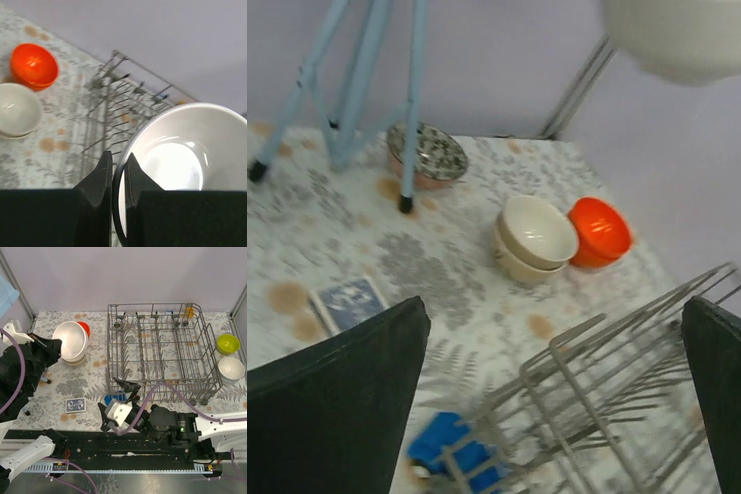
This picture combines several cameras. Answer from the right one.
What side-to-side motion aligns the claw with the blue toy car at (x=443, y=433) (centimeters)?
10.5cm to the left
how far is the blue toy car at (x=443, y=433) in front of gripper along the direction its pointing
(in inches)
2.1in
